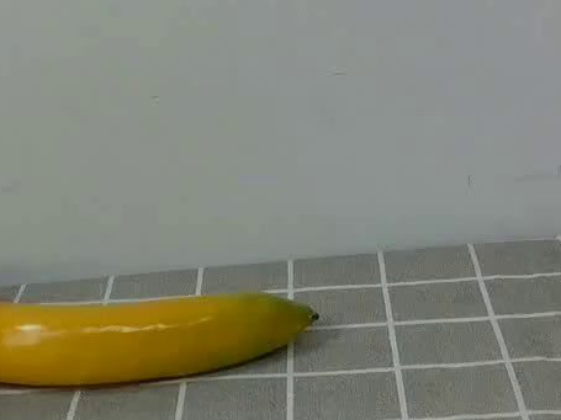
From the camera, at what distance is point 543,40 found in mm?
541

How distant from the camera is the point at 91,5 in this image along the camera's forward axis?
20.85 inches

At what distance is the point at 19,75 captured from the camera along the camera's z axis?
1.781 feet

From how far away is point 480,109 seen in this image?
0.56 metres

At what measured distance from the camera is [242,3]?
531 mm

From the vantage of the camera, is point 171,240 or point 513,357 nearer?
point 513,357

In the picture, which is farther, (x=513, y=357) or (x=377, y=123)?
(x=377, y=123)

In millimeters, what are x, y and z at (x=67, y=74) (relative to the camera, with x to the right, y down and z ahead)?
(-104, -66, 544)

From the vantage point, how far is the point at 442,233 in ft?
1.92

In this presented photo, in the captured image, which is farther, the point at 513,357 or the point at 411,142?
the point at 411,142

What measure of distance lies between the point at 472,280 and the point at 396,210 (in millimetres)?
63

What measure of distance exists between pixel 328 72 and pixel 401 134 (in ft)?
0.16

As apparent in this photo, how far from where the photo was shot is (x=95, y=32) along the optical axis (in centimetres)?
53.5

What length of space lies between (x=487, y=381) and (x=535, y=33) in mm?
178

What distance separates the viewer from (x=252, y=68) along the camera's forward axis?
1.785 ft

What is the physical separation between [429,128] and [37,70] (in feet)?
0.64

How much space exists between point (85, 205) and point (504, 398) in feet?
0.79

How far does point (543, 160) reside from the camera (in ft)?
1.86

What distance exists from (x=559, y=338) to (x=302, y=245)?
154 mm

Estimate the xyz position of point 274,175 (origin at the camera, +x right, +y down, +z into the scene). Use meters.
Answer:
(-0.003, -0.017, 0.568)

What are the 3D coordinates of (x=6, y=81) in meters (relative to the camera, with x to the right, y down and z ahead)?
(-0.133, -0.062, 0.544)
